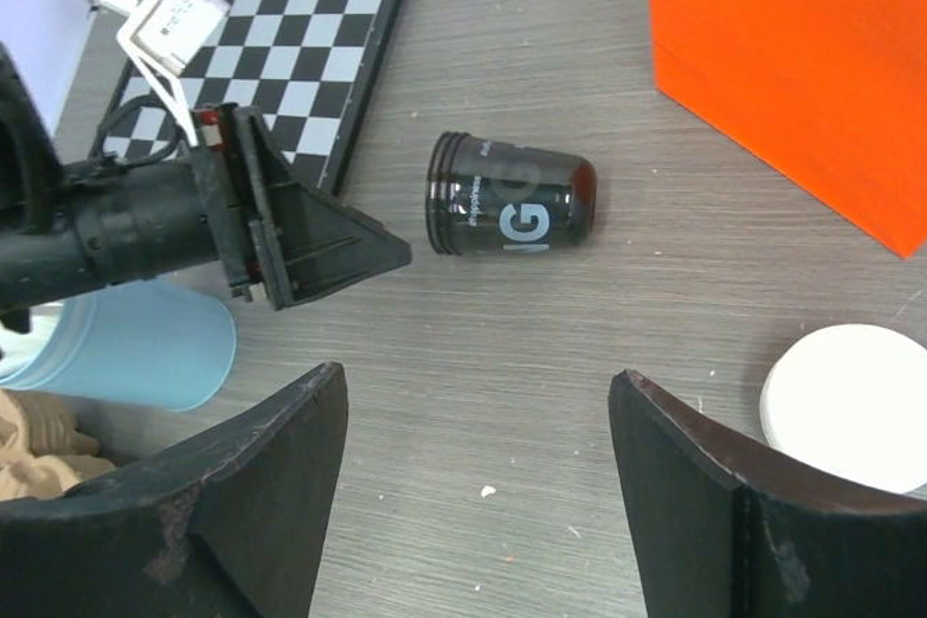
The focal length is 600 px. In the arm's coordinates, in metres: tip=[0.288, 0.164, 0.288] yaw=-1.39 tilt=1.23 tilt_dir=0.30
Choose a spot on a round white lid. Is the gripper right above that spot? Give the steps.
Round white lid: pixel (862, 411)
Going straight down, the gripper lands at: (621, 464)
Offset right in the picture ~ 0.135 m
Offset up in the picture ~ 0.019 m
Picture right, in the arm's axes = (cos(yaw), sin(yaw)) = (cos(-1.39), sin(-1.39)) = (0.180, -0.984)
Picture up, in the arm's axes = (-sin(yaw), cos(yaw)) = (0.984, 0.180)
Move = offset right * picture right + offset up * picture up = 0.135 * (0.180, -0.984) + 0.019 * (0.984, 0.180) = (0.043, -0.129) m
New position = tip + move = (0.288, 0.164) + (0.043, -0.129) = (0.331, 0.035) m
Length of the move = sqrt(0.043**2 + (-0.129)**2) = 0.136 m
Lined up (within 0.02 m)? 0.136 >= 0.02, so no
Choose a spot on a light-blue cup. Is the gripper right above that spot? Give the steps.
Light-blue cup: pixel (142, 343)
Going straight down, the gripper lands at: (621, 464)
Offset right in the picture ~ -0.325 m
Offset up in the picture ~ 0.088 m
Picture right, in the arm's axes = (cos(yaw), sin(yaw)) = (cos(-1.39), sin(-1.39)) = (0.180, -0.984)
Picture up, in the arm's axes = (-sin(yaw), cos(yaw)) = (0.984, 0.180)
Move = offset right * picture right + offset up * picture up = -0.325 * (0.180, -0.984) + 0.088 * (0.984, 0.180) = (0.028, 0.336) m
New position = tip + move = (0.288, 0.164) + (0.028, 0.336) = (0.316, 0.500) m
Length of the move = sqrt(0.028**2 + 0.336**2) = 0.337 m
Lined up (within 0.02 m)? 0.337 >= 0.02, so no
